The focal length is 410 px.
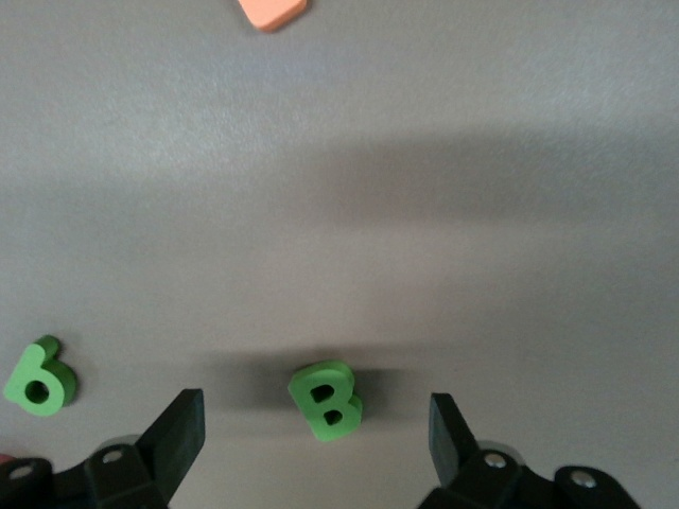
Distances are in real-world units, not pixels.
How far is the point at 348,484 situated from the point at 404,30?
0.187 meters

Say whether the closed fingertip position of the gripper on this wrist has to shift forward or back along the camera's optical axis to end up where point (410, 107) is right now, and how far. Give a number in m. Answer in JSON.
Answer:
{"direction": "back", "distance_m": 0.020}

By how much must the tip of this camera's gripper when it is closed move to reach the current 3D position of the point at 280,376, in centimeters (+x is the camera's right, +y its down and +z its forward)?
(-1.6, -1.2, 1.0)

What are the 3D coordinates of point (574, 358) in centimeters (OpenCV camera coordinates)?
(9.4, 4.0, 16.5)

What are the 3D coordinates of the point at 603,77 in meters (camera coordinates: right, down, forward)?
(0.089, -0.062, 0.139)

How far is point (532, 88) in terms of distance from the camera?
14.1 cm

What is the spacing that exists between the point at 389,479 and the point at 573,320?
10.5 cm

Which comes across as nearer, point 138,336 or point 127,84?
point 127,84

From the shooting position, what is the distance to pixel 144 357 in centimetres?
17.5

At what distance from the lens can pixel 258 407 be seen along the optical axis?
0.179 metres

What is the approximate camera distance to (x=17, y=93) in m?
0.150

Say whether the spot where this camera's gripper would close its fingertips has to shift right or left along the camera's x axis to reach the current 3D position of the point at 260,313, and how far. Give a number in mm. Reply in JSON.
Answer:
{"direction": "left", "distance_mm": 23}

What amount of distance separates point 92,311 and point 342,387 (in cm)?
10.9

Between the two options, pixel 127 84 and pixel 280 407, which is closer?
pixel 127 84

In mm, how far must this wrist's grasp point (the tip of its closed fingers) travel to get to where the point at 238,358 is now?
40

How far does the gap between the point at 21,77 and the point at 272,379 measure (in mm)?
148

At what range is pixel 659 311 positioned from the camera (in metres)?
0.158

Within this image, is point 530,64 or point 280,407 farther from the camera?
point 280,407

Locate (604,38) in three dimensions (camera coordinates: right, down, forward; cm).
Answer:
(8.7, -7.3, 13.6)

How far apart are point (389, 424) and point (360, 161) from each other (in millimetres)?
112

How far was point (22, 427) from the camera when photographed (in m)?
0.188

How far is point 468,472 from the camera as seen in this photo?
0.333 ft

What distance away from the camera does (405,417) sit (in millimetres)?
176

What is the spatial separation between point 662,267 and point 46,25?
0.790ft

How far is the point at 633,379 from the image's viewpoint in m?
0.166
